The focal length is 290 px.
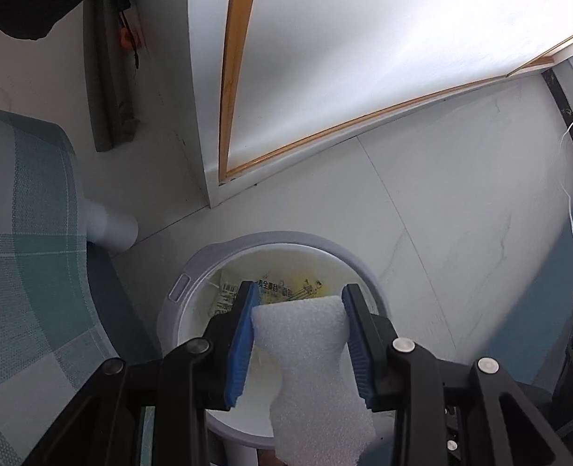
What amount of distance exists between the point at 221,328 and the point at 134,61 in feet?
1.800

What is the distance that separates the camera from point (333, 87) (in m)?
0.224

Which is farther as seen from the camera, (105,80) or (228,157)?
(105,80)

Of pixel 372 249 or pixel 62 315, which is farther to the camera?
pixel 372 249

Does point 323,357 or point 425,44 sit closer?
point 323,357

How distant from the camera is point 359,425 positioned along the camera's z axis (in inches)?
3.42

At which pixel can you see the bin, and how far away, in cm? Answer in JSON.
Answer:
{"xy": [186, 290], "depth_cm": 21.2}

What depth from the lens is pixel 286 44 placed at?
0.427 ft

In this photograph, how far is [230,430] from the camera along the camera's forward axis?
210mm

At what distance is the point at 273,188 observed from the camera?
0.446 meters

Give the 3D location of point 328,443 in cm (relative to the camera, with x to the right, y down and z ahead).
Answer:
(1.4, 7.5, 8.2)

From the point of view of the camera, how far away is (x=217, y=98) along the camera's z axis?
151 mm

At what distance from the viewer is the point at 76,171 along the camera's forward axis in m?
0.195

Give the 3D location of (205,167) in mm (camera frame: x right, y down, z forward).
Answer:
(-75, -60, 253)

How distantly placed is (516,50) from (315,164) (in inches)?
17.59

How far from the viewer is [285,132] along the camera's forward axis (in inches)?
11.10

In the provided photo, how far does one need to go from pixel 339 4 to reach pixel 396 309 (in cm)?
47.6

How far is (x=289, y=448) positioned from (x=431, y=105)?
662mm
